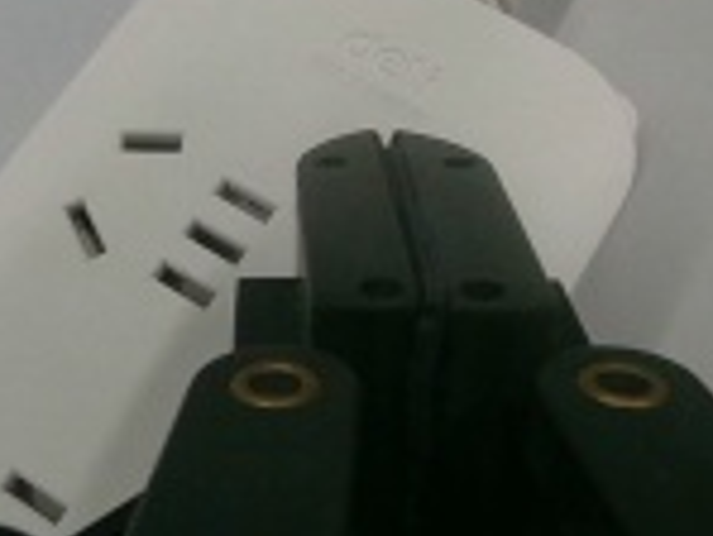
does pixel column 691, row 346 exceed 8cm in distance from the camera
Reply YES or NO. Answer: YES.
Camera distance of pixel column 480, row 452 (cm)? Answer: Roughly 8.1cm.
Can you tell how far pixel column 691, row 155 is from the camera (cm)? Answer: Roughly 16.3cm.
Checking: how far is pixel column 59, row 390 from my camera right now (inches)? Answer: Roughly 4.7in.
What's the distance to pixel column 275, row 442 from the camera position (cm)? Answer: Roughly 6.9cm.
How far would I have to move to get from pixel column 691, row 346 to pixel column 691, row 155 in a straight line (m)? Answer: Roughly 0.031m.
